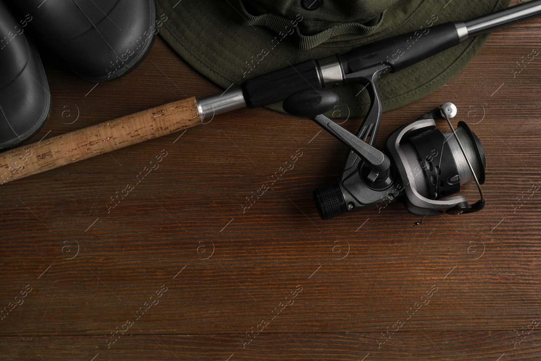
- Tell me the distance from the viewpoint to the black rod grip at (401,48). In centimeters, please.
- Its depth is about 42.9 cm.
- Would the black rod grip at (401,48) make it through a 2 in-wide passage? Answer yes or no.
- Yes
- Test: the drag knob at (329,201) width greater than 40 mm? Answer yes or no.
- No
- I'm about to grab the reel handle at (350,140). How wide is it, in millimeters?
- I'd say 38 mm.
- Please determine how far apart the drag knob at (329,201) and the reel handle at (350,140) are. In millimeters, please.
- Close to 61 mm.
